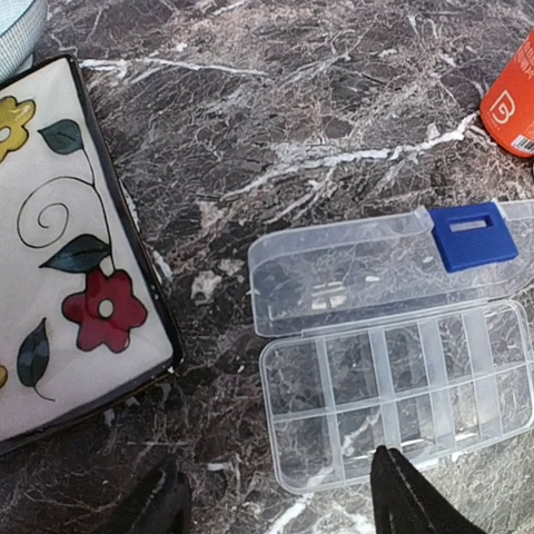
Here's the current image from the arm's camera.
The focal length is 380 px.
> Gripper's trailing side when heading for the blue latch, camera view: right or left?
left
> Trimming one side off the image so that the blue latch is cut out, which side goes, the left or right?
right
